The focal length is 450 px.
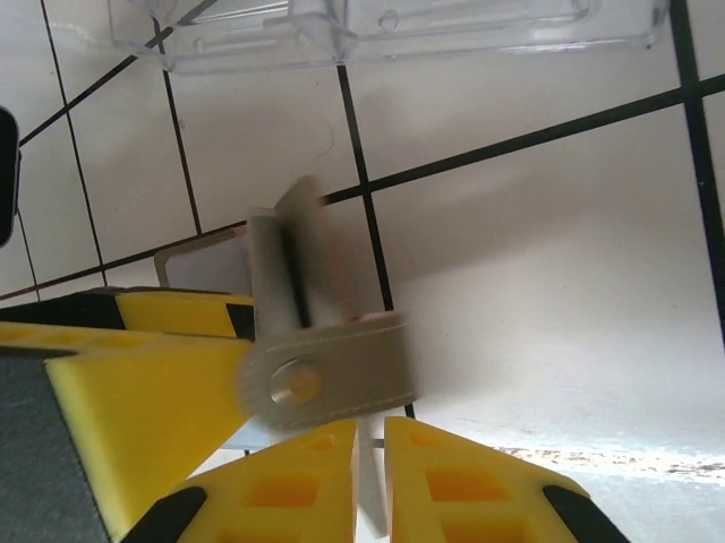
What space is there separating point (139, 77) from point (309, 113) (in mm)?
116

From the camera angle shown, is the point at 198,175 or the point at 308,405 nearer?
the point at 308,405

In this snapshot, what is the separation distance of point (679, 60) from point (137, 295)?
172 millimetres

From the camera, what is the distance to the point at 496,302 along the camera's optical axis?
0.480 feet

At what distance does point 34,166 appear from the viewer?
30.6cm

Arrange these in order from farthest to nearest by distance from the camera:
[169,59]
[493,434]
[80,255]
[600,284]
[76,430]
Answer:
[80,255] → [169,59] → [493,434] → [600,284] → [76,430]

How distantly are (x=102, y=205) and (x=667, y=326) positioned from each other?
0.29 m

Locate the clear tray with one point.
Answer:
(385, 34)

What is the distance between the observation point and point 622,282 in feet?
0.41

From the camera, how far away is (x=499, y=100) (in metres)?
0.14

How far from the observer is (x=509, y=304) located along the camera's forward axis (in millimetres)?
144

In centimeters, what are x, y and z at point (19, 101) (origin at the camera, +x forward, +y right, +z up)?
(30.3, -23.4, 12.0)

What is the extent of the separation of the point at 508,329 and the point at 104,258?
0.803 feet

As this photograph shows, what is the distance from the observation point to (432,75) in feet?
0.48

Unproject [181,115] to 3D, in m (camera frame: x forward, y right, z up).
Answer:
(0.216, -0.088, 0.078)

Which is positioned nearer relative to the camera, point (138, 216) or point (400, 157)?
point (400, 157)

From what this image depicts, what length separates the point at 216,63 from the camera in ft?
0.65

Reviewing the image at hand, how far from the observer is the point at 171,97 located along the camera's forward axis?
0.22 meters
